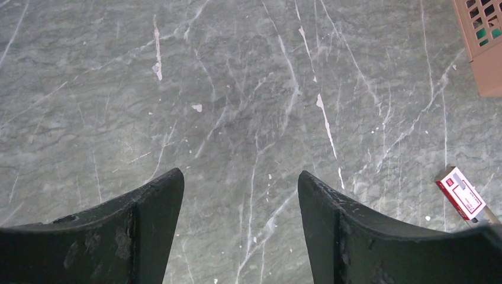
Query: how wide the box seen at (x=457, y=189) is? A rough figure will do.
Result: 0.04 metres
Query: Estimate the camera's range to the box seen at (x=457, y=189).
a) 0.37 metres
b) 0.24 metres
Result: a
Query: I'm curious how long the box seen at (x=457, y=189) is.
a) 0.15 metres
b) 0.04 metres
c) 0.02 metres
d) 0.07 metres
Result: d
